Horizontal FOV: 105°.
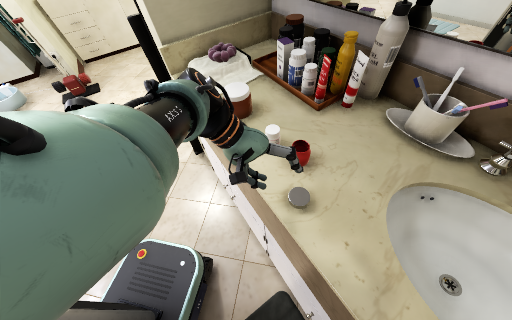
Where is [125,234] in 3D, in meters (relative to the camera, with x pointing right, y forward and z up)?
(-0.054, 0.081, -0.031)

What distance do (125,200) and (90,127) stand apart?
0.034 m

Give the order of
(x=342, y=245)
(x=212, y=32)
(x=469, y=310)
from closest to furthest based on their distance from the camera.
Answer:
(x=342, y=245) → (x=469, y=310) → (x=212, y=32)

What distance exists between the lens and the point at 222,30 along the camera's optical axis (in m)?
0.950

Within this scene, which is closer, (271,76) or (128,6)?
(271,76)

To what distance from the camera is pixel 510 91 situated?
1.587ft

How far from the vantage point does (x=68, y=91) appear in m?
2.647

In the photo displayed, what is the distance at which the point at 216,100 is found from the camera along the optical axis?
0.274 meters

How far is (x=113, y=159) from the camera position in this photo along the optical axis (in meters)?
0.079

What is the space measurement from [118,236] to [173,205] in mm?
1539

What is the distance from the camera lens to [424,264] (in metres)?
0.531

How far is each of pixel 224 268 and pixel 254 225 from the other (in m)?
0.380

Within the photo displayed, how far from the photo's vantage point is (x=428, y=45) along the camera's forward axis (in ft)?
1.878

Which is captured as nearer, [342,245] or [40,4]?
[342,245]

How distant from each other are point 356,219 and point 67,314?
76.2cm

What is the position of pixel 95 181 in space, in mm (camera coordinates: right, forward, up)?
(-57, 70, -8)

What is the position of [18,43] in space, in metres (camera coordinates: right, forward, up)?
(-3.530, 2.931, 1.731)

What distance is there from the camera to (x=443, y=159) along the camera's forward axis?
54.4 cm

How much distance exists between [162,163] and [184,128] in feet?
0.274

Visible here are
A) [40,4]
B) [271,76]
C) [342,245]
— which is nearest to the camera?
[342,245]

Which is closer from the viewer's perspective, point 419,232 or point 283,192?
point 283,192

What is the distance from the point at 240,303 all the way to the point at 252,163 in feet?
3.010

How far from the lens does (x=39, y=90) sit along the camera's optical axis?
2730 millimetres
